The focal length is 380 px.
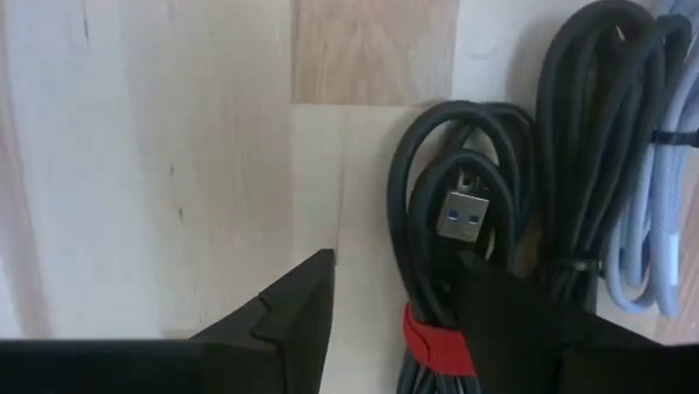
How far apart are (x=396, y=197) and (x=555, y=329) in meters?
0.048

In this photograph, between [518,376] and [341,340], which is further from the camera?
[341,340]

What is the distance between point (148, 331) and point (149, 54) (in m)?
0.080

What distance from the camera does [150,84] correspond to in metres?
0.096

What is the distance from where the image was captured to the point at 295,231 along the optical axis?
110 mm

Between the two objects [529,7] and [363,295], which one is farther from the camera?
[363,295]

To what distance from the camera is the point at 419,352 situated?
0.343ft

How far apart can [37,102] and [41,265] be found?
0.045m

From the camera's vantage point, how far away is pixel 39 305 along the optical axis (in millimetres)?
111

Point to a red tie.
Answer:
[437, 344]

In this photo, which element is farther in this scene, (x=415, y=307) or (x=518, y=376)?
(x=415, y=307)

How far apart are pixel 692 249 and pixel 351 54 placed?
0.403 feet

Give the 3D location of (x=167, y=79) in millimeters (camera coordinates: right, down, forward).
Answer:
(-45, -29, 96)

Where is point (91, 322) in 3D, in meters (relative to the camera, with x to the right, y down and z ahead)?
(-0.077, 0.037, 0.114)

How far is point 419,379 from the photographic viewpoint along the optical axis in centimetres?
11.4

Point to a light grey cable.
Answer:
(674, 160)

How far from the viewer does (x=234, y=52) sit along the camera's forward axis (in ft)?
0.311

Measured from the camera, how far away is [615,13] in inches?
3.47

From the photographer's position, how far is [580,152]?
95 millimetres
